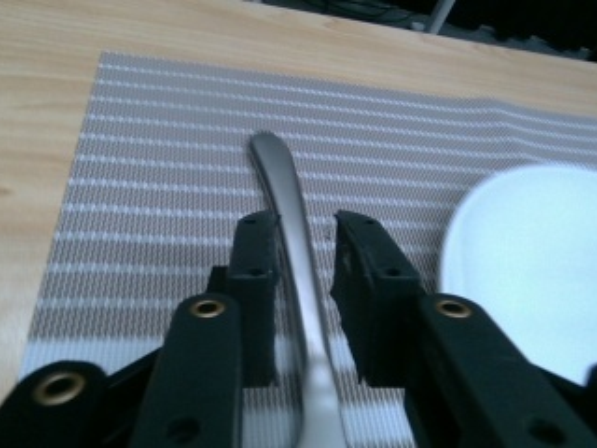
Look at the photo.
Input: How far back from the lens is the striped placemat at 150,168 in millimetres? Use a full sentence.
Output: Along the camera's viewing axis, the striped placemat at 150,168 is 163 mm out.
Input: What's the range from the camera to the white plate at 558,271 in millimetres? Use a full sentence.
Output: In camera coordinates, the white plate at 558,271 has a depth of 183 mm.
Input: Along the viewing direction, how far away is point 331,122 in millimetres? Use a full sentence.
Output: The camera is separated from point 331,122 by 213 mm.
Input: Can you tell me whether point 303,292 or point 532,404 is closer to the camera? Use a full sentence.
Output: When point 303,292 and point 532,404 are compared by distance to the camera, the closer is point 532,404.
